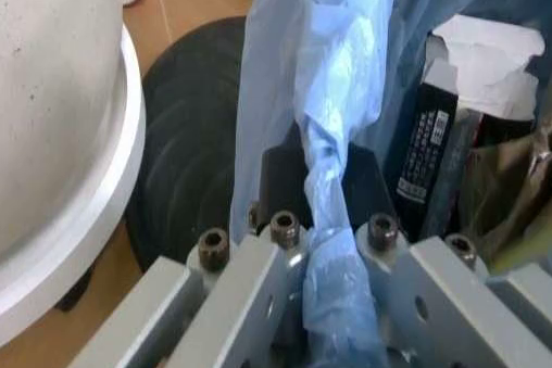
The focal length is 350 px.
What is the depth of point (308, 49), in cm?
11.1
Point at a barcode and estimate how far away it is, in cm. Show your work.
Position in the image: (415, 193)
Endpoints: (398, 185), (425, 197)
Apparent size = sqrt((425 - 398)^2 + (197 - 185)^2) = 30 px
Actual size: about 1.5 cm
Depth = focal length * actual size / apparent size = 350 * 1.5 / 30 = 17.5 cm
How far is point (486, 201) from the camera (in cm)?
17.7
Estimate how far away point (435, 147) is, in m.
0.185
